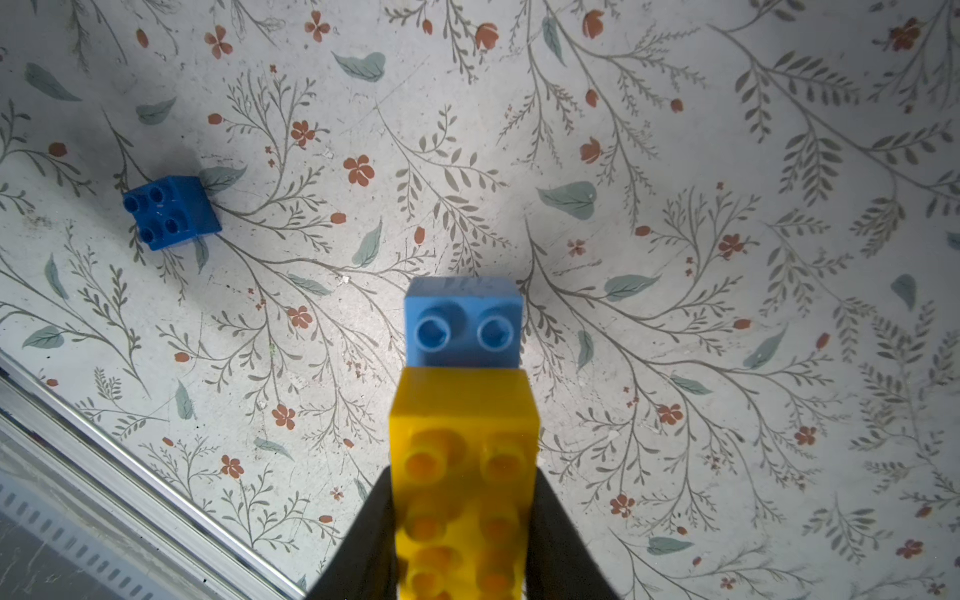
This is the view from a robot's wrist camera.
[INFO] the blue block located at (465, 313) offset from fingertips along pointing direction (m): 0.013
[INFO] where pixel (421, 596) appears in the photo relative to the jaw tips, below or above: below
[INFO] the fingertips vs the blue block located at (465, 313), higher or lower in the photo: lower
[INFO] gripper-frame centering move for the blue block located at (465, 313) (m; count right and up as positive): (-0.001, 0.045)
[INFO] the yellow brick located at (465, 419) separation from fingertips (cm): 3.5
